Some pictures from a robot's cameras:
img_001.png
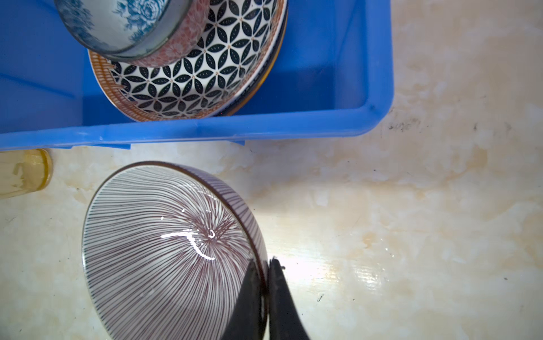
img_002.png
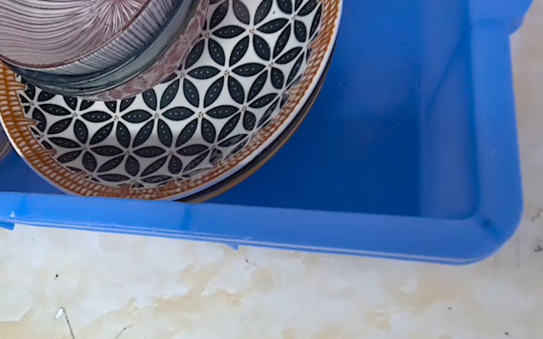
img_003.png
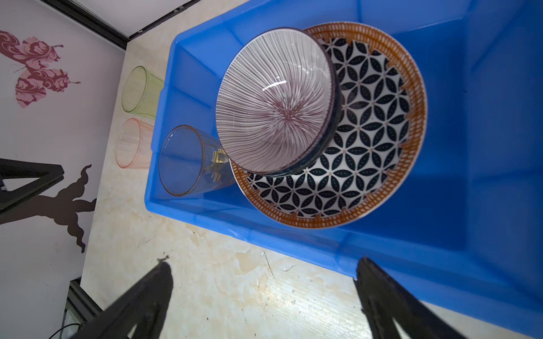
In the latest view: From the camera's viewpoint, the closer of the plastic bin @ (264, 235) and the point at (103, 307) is the plastic bin @ (264, 235).
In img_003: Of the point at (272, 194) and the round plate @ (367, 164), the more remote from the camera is the point at (272, 194).
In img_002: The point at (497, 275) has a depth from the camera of 24.2cm.
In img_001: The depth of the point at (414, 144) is 17.6cm.
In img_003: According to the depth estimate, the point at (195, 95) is 31.6cm from the camera.
